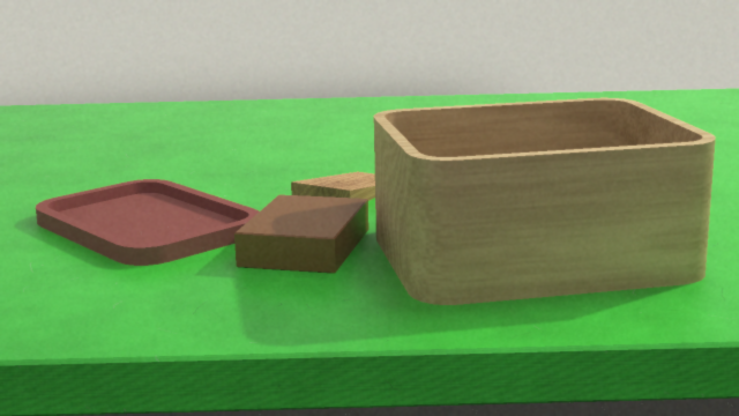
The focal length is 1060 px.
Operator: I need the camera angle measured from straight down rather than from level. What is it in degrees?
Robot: 73
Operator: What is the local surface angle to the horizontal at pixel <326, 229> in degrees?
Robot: 0
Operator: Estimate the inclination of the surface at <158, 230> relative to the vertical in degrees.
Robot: 90
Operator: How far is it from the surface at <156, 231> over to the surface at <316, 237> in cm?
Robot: 13.2
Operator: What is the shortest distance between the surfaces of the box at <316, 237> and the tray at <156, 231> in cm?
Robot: 0.7
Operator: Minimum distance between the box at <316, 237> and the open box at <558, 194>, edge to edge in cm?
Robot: 0.8
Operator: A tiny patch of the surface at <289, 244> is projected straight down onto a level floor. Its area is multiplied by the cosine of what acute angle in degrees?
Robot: 90
